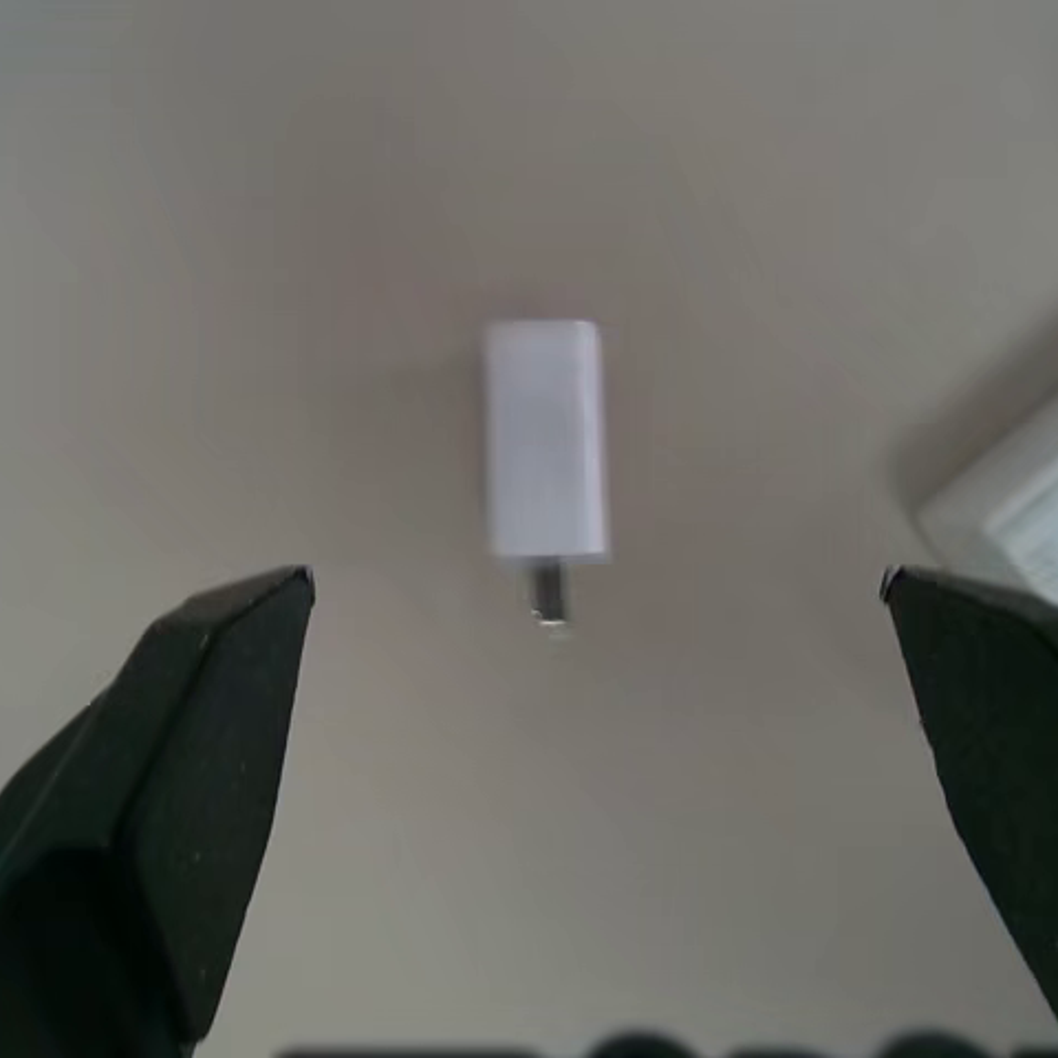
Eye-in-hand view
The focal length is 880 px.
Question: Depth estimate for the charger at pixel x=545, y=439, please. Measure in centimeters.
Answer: Close to 17.8cm.

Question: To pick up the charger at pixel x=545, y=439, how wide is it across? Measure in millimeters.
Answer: Something like 24mm.

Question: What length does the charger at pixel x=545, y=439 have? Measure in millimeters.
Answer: 68mm, roughly.

